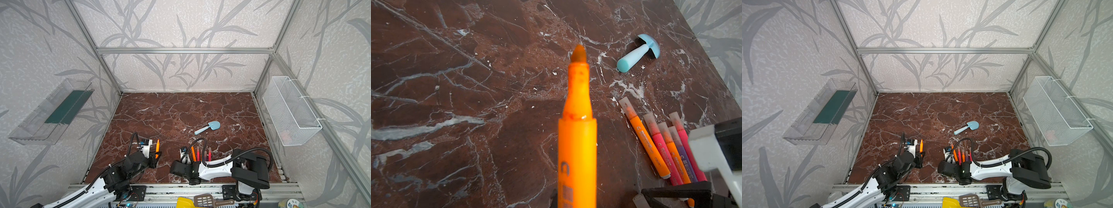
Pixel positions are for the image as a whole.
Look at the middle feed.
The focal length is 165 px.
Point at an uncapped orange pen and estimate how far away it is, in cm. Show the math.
Position in the image: (577, 143)
Endpoints: (558, 151), (597, 151)
Size in the image = 597 - 558 = 39 px
Physical size ≈ 1.4 cm
Distance = focal length · physical size / size in the image = 165 · 1.4 / 39 = 5.9 cm
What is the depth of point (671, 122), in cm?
33.1
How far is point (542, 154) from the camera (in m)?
0.191
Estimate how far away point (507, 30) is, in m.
0.239
